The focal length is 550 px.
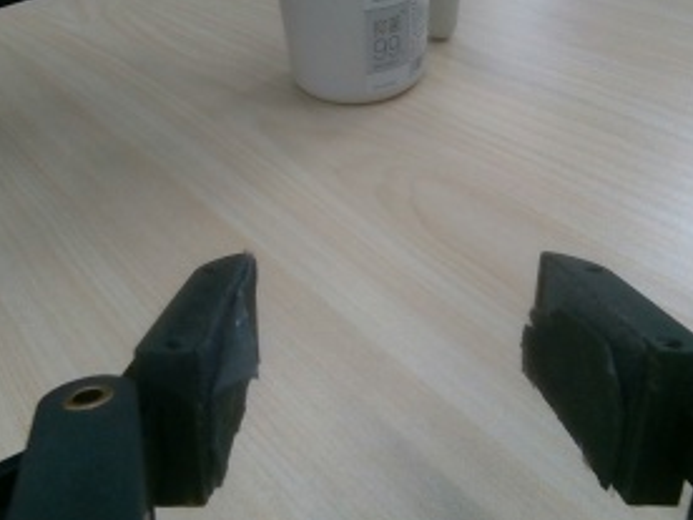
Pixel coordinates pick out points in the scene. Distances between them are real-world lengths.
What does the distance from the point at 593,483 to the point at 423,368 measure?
52 mm

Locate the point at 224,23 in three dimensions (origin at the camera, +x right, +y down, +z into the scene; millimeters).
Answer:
(-76, -149, 341)

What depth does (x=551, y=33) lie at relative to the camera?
0.308 metres

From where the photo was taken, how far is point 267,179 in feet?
0.745

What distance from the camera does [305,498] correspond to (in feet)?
0.444

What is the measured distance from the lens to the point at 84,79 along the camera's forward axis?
299mm

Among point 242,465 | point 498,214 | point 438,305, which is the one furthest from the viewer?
point 498,214

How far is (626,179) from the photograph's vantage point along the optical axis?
0.215 meters

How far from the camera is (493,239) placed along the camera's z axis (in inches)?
7.69

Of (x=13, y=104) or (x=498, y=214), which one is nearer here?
(x=498, y=214)

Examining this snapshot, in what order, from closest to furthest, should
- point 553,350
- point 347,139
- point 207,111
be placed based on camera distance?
point 553,350 < point 347,139 < point 207,111

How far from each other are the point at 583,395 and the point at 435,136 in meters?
0.176

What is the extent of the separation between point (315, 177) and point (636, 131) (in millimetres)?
142

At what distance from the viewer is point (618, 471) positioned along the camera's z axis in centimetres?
7.7

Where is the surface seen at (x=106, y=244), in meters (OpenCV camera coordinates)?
(-0.090, -0.006, 0.205)

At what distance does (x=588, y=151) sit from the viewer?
22.9cm

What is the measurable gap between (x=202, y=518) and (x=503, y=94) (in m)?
0.225

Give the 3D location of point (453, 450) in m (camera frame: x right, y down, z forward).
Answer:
(0.028, 0.050, 0.142)

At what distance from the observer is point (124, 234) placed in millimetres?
209

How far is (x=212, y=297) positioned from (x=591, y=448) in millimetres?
62

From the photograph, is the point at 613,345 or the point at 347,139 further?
the point at 347,139

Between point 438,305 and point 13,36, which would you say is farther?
point 13,36

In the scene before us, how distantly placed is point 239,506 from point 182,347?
8.3 centimetres
